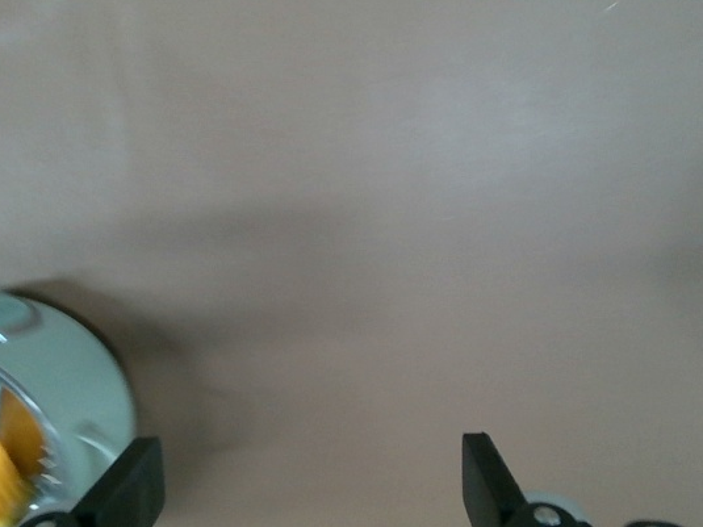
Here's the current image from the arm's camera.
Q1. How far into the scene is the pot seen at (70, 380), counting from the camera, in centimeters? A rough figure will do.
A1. 42

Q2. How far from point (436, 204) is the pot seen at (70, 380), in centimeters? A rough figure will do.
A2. 36

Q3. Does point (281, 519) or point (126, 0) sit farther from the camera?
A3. point (281, 519)

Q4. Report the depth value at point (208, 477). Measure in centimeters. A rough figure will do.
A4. 53

